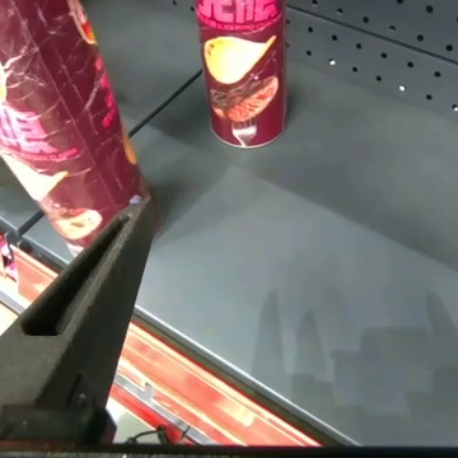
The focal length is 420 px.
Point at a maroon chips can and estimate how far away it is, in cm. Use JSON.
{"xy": [244, 76], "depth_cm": 28.9}
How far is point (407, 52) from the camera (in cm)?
35.8
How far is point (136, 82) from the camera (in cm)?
39.4
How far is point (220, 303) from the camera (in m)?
0.270
